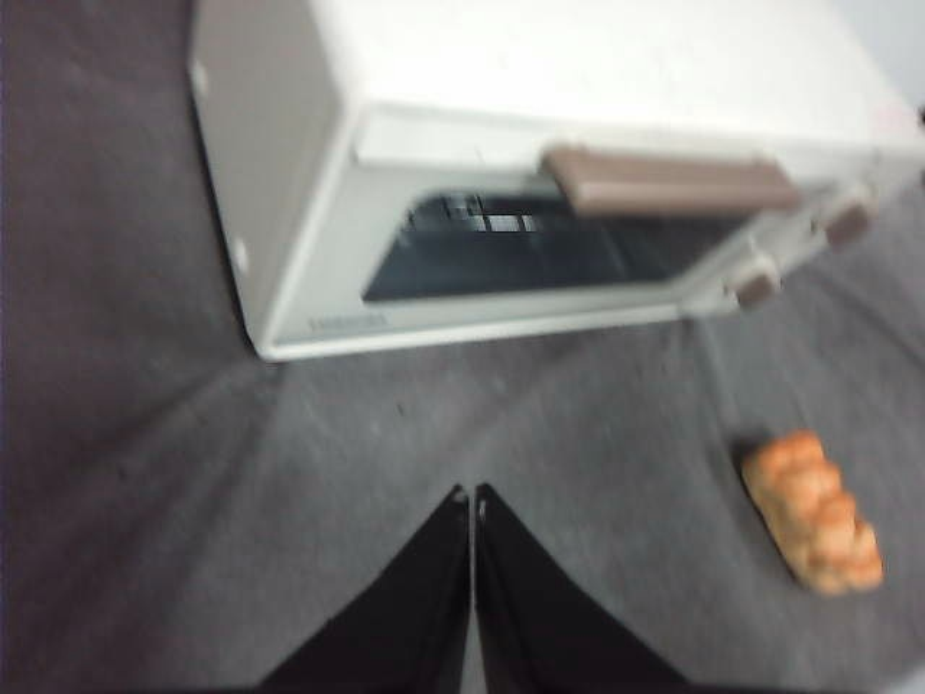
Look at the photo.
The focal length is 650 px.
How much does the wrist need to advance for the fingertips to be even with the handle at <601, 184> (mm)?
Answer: 149 mm.
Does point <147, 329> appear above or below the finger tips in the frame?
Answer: Above.
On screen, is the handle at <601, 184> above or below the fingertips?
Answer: Above.
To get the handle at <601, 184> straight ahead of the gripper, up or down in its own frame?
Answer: Up.
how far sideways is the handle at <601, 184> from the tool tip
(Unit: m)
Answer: 0.047 m to the right.
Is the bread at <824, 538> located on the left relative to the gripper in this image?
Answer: Nope.
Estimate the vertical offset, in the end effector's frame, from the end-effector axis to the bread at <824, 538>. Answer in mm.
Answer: 186 mm down.
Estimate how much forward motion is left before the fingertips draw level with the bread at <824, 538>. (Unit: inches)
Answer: 9.5 in.
